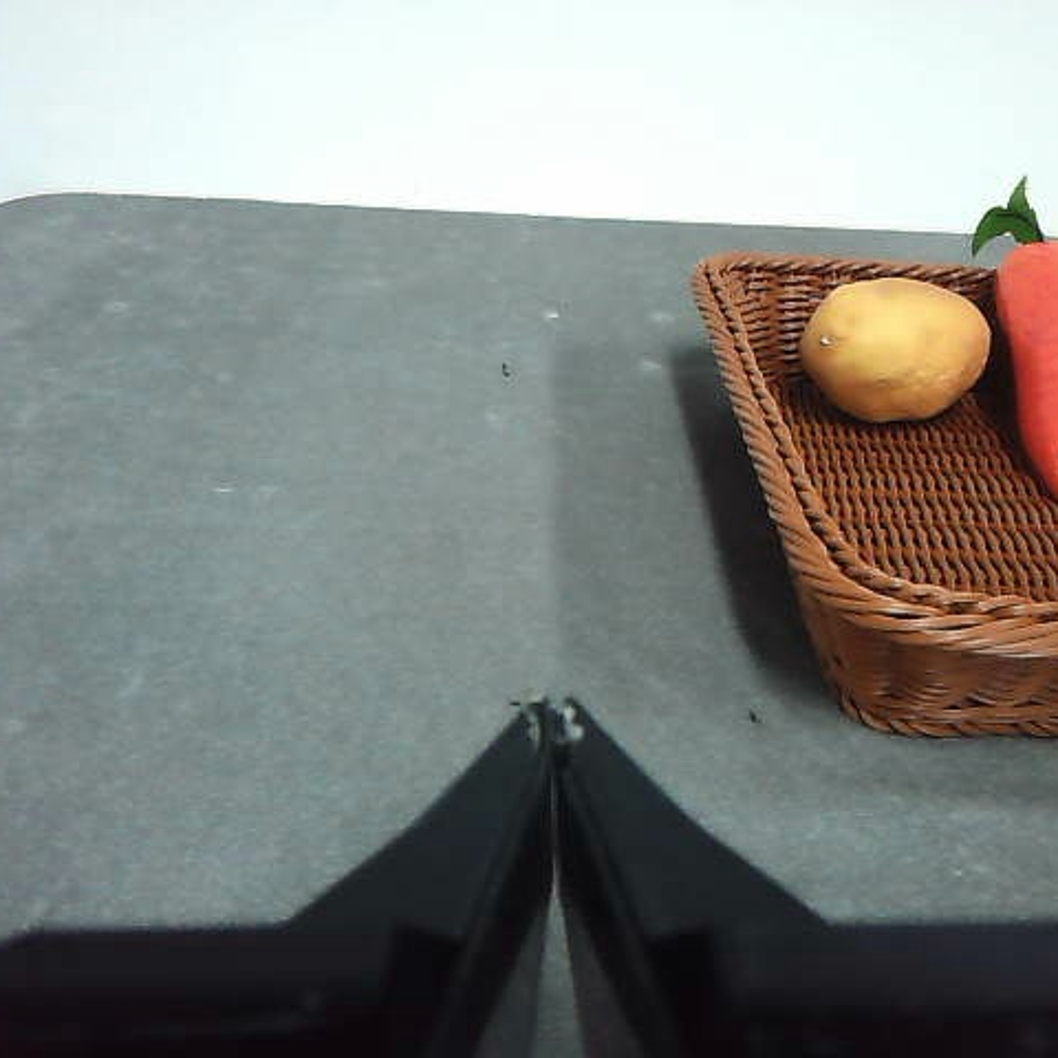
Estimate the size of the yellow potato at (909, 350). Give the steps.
Actual span ≈ 7.9 cm
Edge pixels: (801, 350), (988, 350)
Span in the image = 988 - 801 = 187 px
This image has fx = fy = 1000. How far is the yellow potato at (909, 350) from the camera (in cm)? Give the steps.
Depth = focal length · actual span / span in the image = 1000 · 7.9 / 187 = 42.2 cm
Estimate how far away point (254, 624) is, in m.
0.32
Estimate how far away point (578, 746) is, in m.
0.11
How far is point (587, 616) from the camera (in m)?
0.34
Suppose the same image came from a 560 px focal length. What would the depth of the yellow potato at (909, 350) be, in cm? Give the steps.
Depth = focal length · actual span / span in the image = 560 · 7.9 / 187 = 23.7 cm
